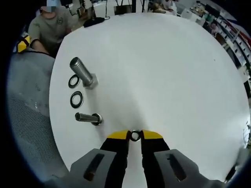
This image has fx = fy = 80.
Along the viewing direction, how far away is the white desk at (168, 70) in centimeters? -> 16.4
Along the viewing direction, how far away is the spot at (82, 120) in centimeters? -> 7.7
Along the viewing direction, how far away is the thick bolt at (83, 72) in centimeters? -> 11.0
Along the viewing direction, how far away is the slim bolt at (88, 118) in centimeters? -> 8.8
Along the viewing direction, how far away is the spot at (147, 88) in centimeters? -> 14.9
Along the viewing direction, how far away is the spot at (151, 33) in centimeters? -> 22.0
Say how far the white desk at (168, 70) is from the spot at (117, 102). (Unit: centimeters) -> 12.7
